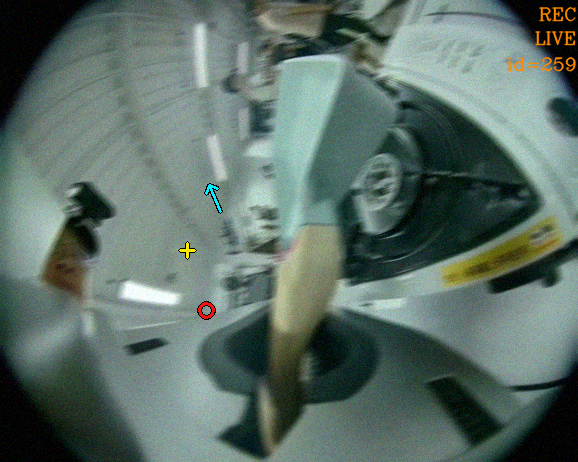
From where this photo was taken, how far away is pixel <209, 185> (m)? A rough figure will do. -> 3.5
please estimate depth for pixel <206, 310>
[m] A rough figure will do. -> 3.1
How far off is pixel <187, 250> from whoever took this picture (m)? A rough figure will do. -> 2.8
